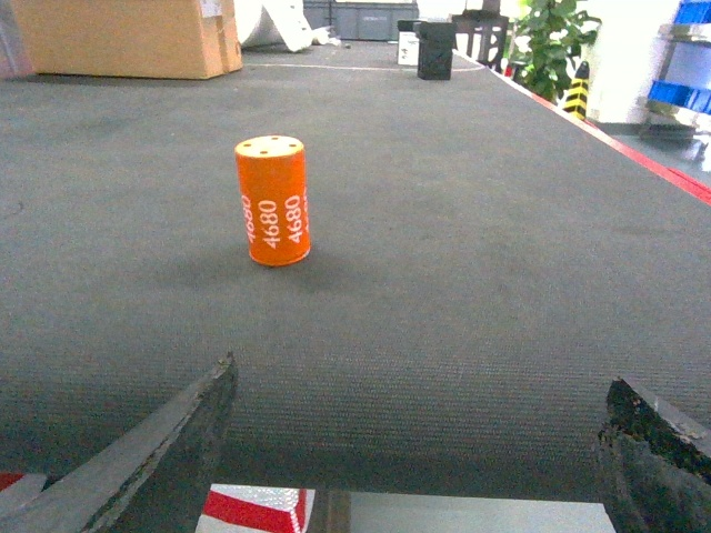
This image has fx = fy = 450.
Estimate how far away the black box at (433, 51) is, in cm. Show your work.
Physical size ≈ 8.6 cm
Endpoints: (419, 51), (452, 51)
Apparent size = 452 - 419 = 33 px
Distance from the camera = focal length · physical size / apparent size = 450 · 8.6 / 33 = 117.3 cm
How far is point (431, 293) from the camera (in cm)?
29.4
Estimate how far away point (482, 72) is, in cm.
134.1
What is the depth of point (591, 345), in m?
0.254
